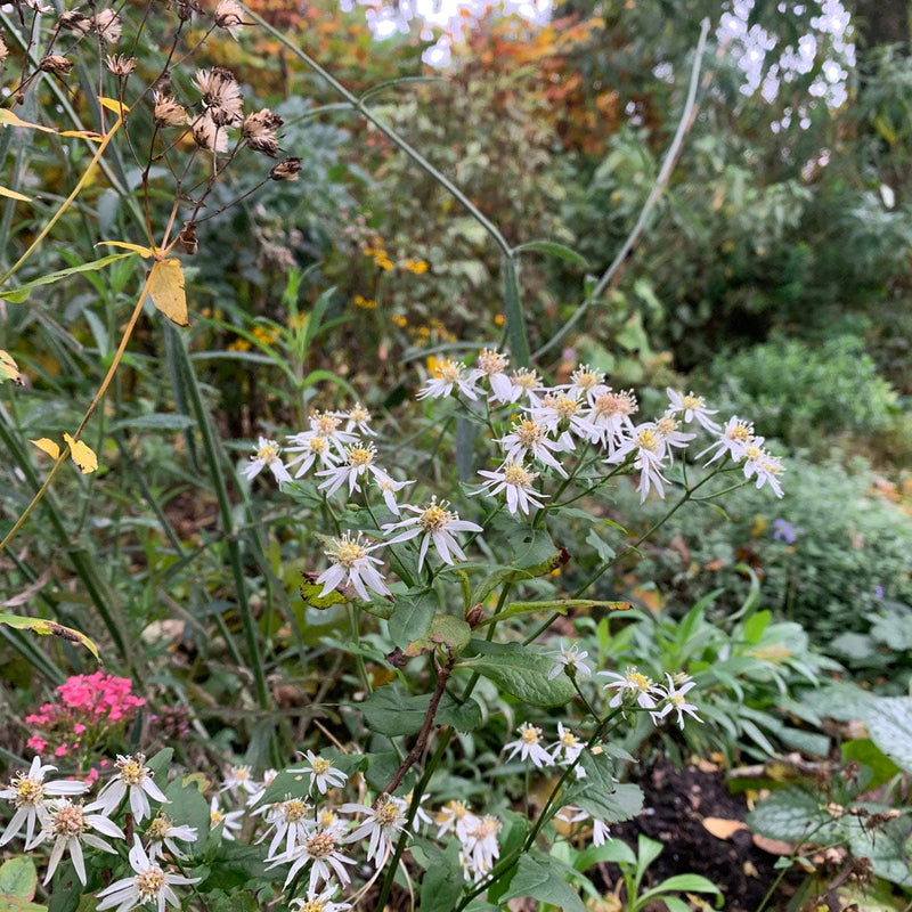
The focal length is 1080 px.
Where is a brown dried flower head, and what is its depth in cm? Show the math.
Position in the image: (219, 95)
Edge pixels: (208, 70), (233, 122)
Span in the image = √((233 - 208)² + (122 - 70)²) = 58 px
Real span ≈ 1.8 cm
Depth = focal length × real span / span in the image = 1080 × 1.8 / 58 = 33.5 cm
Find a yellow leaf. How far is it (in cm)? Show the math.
Position in the image: (169, 290)
Edge pixels: (161, 260), (178, 325)
Span in the image = √((178 - 161)² + (325 - 260)²) = 67 px
Real span ≈ 2.1 cm
Depth = focal length × real span / span in the image = 1080 × 2.1 / 67 = 33.9 cm
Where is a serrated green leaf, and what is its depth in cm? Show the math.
Position in the image: (520, 673)
Edge pixels: (470, 649), (572, 698)
Span in the image = √((572 - 470)² + (698 - 649)²) = 113 px
Real span ≈ 3.5 cm
Depth = focal length × real span / span in the image = 1080 × 3.5 / 113 = 33.5 cm
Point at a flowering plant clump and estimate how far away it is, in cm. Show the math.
Position in the image: (83, 715)
Edge pixels: (27, 744), (132, 684)
Span in the image = √((132 - 27)² + (744 - 684)²) = 121 px
Real span ≈ 5.2 cm
Depth = focal length × real span / span in the image = 1080 × 5.2 / 121 = 46.4 cm
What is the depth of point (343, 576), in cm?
34.7
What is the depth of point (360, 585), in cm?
34.4
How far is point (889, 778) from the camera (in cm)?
67.8
